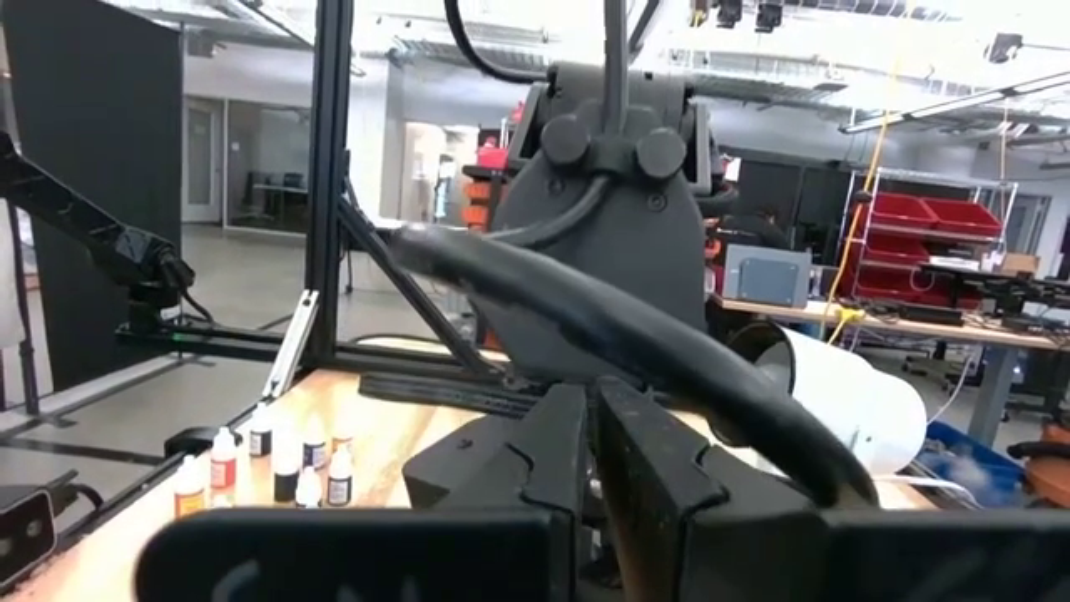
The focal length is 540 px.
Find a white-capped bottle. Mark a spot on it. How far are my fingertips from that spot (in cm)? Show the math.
Where the fingertips would meet: pixel (590, 395), depth ≈ 10.9 cm
White-capped bottle: pixel (261, 415), depth ≈ 50.3 cm
Ahead = object depth − fingertip depth = 50.3 − 10.9 = 39.4 cm
Right of the fingertips ≈ -26.9 cm
Down from the fingertips ≈ 8.6 cm
Distance = √(ahead² + right² + down²) = √(39.4² + (-26.9)² + 8.6²) = 48.5 cm
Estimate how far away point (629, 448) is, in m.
0.08
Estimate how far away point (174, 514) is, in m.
0.40
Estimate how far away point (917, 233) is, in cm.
383.7
